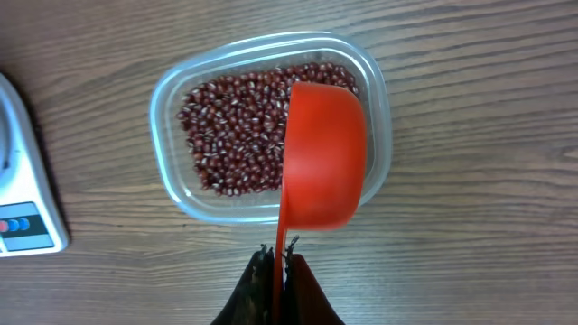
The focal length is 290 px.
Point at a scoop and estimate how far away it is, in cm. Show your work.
Pixel: (326, 144)
Endpoints: (281, 200), (356, 207)
Apparent span = √((356 - 281)² + (207 - 200)²) = 75 px
Real span ≈ 2.7 cm
Distance = focal length · real span / apparent span = 290 · 2.7 / 75 = 10.4 cm
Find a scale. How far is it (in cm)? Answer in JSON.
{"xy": [32, 233], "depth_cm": 31.2}
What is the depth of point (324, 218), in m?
0.101
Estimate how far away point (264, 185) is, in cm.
22.4
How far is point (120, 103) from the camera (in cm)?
28.5
